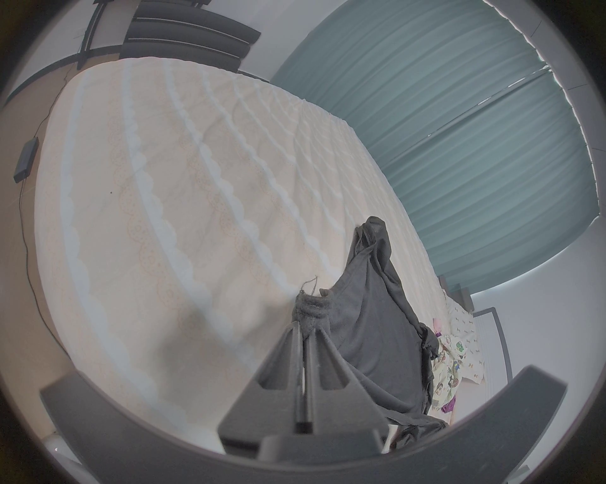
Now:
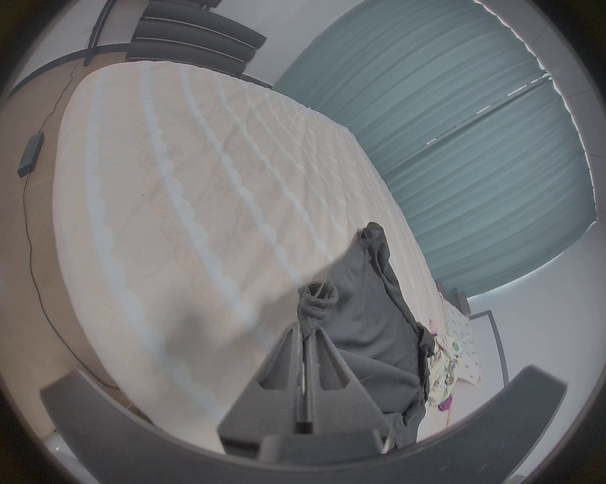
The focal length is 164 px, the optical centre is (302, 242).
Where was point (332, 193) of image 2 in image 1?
[327, 185]
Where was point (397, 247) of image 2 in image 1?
[399, 243]
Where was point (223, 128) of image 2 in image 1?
[205, 118]
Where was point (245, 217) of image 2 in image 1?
[222, 212]
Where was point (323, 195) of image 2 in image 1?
[317, 188]
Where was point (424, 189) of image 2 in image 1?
[426, 183]
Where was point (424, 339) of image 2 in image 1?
[428, 341]
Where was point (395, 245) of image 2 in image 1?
[396, 241]
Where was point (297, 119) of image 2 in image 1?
[290, 110]
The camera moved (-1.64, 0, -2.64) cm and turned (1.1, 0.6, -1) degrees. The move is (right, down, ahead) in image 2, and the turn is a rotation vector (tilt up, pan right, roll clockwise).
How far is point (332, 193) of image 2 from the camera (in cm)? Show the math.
Match in image 1: (327, 185)
Lens distortion: small
Without the rotation = (327, 185) rotated by (-1.1, -0.6, 1) degrees = (326, 189)
Shift in x = 326 - 332 = -6 px, too small to triangulate
Estimated depth: about 35.5 cm
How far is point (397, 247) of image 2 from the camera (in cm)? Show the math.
Match in image 1: (399, 243)
Lens distortion: too large to triangulate
Estimated depth: about 58.8 cm
